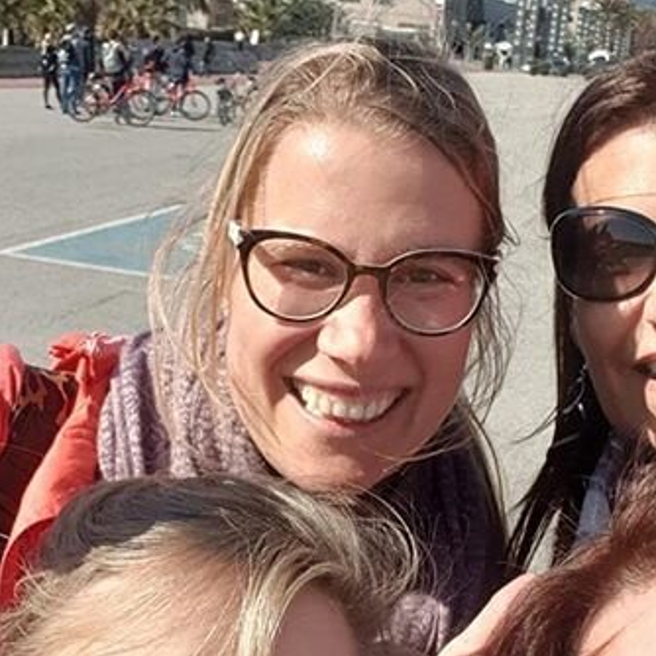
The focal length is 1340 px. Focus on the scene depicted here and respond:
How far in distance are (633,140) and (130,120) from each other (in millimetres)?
23934

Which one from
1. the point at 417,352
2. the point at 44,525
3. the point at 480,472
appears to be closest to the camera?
the point at 44,525

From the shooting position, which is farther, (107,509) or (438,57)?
(438,57)

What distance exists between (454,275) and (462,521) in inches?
19.3

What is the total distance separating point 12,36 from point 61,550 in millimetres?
58183

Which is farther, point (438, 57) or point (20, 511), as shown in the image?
point (438, 57)

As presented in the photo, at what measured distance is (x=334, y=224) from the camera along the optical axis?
191cm

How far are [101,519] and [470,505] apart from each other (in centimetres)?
78

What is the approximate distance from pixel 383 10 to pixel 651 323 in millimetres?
1814

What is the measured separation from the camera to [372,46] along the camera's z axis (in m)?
2.21

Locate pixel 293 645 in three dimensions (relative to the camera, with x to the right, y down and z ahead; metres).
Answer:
(-0.04, 0.38, 1.58)

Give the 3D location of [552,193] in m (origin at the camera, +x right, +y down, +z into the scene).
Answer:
(0.40, -0.24, 2.39)

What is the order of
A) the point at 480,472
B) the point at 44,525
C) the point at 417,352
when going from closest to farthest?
1. the point at 44,525
2. the point at 417,352
3. the point at 480,472

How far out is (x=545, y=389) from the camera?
7982 mm

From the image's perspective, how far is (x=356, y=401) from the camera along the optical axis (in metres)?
1.97

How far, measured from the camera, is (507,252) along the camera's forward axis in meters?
2.40

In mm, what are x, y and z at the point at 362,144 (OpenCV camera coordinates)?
(50, -266, 1950)

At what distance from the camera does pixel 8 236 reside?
11607 millimetres

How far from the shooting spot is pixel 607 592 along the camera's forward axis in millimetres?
1661

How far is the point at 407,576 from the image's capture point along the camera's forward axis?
192 centimetres

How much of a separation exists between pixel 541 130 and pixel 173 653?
1.89 meters

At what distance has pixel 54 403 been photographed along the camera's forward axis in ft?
6.27

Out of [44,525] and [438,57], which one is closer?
[44,525]
